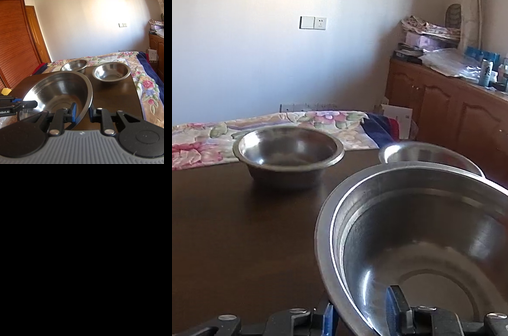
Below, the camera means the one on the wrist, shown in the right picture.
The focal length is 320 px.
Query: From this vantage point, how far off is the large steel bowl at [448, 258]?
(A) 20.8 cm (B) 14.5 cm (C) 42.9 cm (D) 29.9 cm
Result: (A) 20.8 cm
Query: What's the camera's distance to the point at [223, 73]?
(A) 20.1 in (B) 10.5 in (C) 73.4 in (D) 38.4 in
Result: (C) 73.4 in
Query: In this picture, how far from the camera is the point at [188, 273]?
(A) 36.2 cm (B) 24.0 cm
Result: (B) 24.0 cm
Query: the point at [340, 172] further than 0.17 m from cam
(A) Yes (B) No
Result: (A) Yes
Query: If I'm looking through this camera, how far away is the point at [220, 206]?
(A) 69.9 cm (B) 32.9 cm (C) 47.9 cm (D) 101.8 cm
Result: (B) 32.9 cm
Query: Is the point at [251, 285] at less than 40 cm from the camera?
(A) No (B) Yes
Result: (B) Yes
